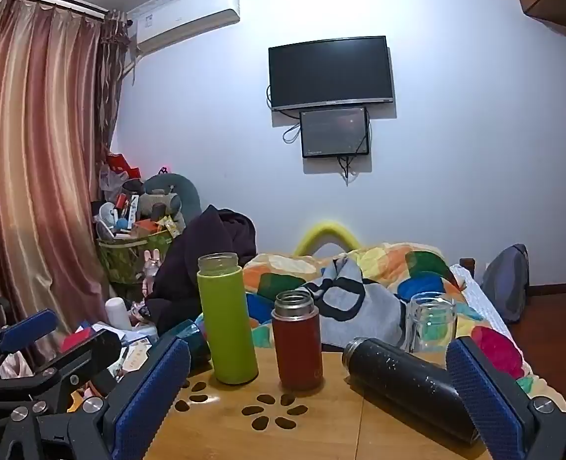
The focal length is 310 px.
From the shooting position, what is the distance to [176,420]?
1.028 ft

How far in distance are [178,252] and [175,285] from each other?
5.05 inches

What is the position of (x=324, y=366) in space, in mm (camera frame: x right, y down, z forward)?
(60, 203, 420)

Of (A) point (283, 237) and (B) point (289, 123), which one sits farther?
(A) point (283, 237)

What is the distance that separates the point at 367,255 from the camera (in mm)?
1158

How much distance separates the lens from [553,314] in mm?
1351

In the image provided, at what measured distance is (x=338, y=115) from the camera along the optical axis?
5.597ft

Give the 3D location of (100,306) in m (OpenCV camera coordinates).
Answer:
(-1.244, 0.480, 1.756)

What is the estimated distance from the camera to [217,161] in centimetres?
203.9

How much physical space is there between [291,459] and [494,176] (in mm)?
1955

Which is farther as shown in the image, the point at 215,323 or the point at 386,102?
the point at 386,102

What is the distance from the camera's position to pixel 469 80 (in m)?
1.488

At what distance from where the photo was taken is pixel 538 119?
54.83 inches

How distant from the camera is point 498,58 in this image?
1387 mm

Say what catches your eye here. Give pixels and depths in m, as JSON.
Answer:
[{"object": "smaller dark screen", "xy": [335, 132], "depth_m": 1.734}, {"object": "round bamboo table", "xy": [322, 459], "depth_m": 0.241}, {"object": "black flat television", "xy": [330, 71], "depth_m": 1.661}, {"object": "white air conditioner", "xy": [189, 18], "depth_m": 1.735}]

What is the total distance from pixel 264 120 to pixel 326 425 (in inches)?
73.34

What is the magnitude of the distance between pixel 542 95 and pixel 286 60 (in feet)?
5.657
